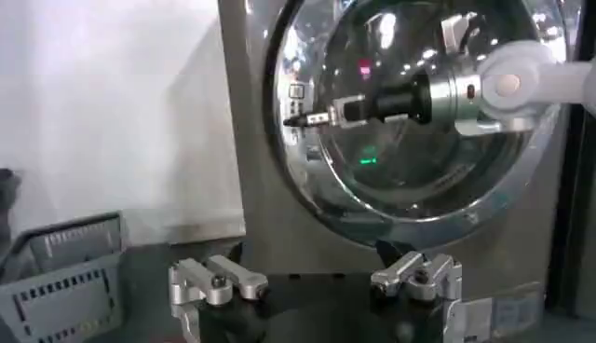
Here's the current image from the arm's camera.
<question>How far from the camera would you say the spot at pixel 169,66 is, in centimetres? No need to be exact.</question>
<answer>125</answer>
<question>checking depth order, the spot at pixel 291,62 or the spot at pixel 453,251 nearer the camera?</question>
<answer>spot at pixel 291,62</answer>
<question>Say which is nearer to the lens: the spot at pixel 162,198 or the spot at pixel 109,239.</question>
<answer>spot at pixel 109,239</answer>
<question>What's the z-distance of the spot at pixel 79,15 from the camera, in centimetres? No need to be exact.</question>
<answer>117</answer>
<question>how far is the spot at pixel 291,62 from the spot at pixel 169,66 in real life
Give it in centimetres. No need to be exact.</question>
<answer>97</answer>
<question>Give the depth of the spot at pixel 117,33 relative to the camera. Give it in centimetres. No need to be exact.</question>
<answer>120</answer>
